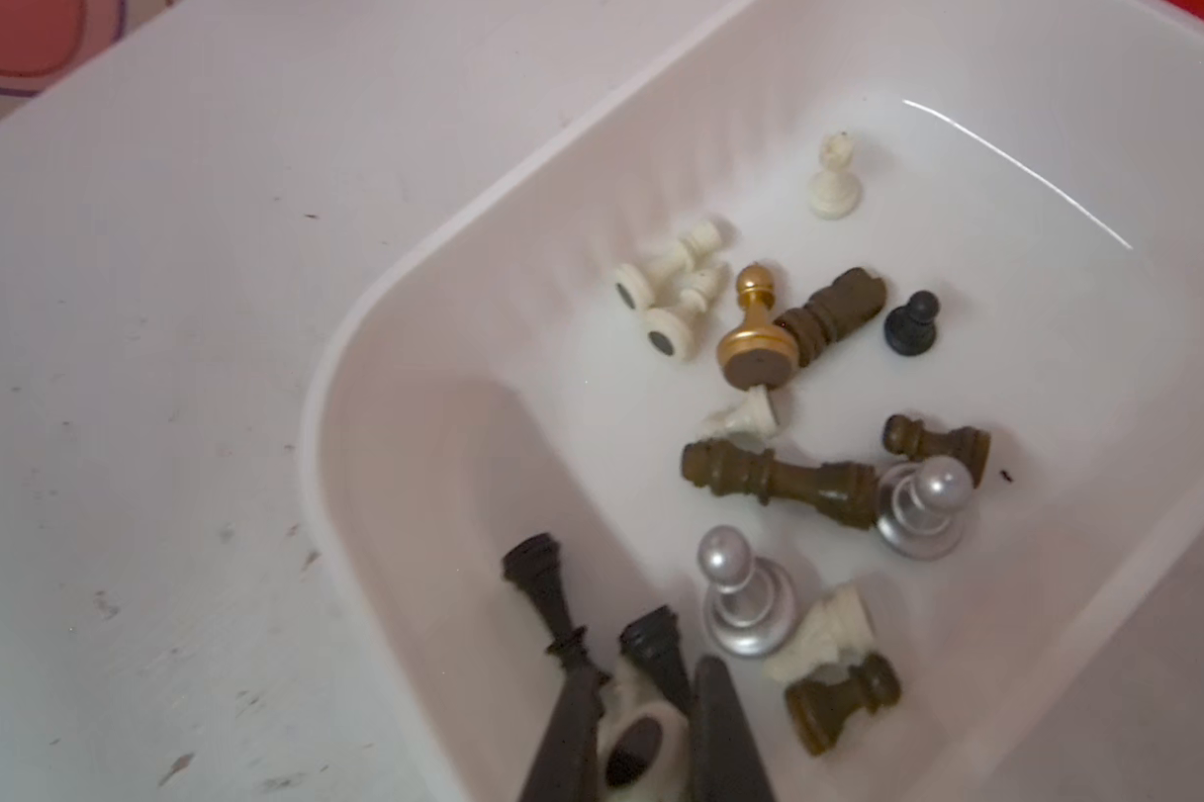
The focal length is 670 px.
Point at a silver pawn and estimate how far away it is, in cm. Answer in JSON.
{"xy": [748, 583], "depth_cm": 17.9}
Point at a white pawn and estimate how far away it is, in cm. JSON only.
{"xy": [833, 184], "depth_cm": 24.2}
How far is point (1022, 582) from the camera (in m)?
0.18
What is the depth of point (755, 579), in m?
0.18
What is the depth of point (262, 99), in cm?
32.0
